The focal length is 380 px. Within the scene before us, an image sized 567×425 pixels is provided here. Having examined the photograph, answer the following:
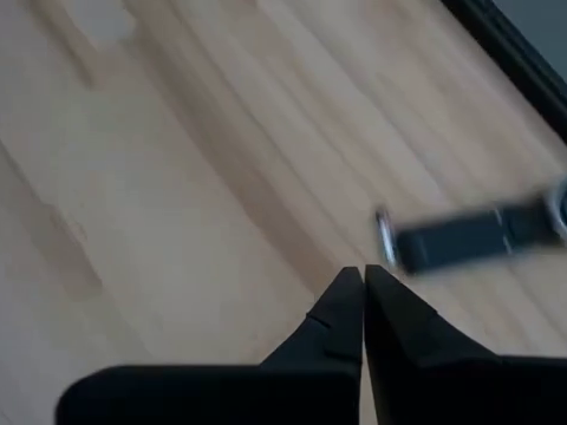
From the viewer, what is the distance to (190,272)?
28.4 centimetres

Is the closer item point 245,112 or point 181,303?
point 181,303

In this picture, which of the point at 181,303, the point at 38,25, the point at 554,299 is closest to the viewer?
the point at 181,303

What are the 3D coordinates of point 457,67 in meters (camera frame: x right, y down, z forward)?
(0.163, -0.136, 0.347)

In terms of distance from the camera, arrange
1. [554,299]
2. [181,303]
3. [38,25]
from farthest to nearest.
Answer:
[38,25], [554,299], [181,303]

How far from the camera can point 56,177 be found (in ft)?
0.96

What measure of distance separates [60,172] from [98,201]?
35mm

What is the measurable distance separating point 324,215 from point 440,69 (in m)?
0.18

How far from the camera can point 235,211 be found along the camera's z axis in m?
0.30

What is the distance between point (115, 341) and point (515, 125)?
374 millimetres

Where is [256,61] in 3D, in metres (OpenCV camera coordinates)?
(-0.022, -0.128, 0.330)

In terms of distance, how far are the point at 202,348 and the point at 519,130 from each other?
328 millimetres

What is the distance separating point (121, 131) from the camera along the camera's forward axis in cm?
30.5

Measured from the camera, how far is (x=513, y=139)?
0.33 meters

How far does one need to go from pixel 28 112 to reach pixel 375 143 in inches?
10.55

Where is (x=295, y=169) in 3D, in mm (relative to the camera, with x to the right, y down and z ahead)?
(11, -34, 309)

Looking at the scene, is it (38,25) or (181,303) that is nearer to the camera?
(181,303)

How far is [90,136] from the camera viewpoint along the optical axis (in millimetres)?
303

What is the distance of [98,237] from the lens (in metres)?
0.28

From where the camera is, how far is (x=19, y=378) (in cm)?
26.0

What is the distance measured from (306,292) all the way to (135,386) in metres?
0.26

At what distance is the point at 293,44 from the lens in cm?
33.7
